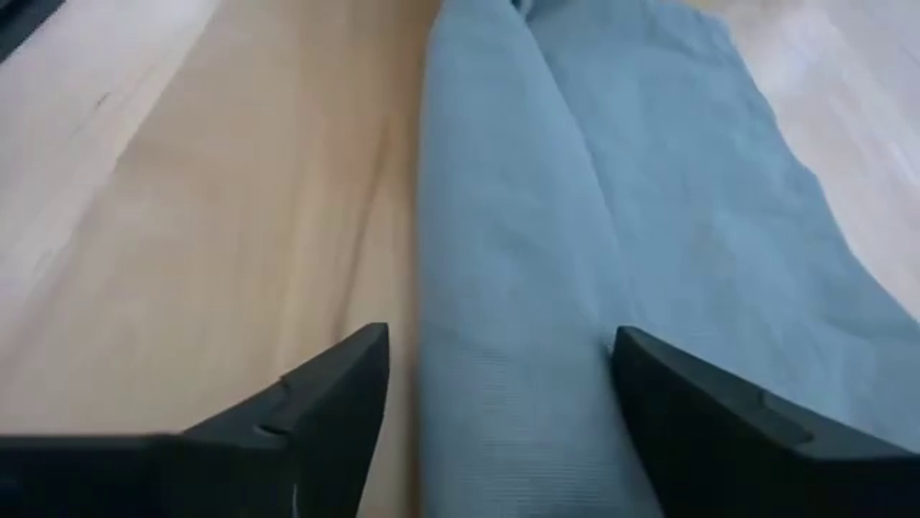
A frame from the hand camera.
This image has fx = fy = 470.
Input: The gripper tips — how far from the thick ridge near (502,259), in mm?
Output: 19 millimeters
